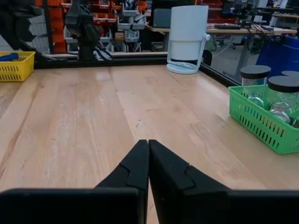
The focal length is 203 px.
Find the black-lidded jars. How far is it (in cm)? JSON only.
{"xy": [285, 84], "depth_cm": 29.1}
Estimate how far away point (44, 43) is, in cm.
247.2
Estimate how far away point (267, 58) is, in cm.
261.0
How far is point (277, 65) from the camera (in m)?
2.501
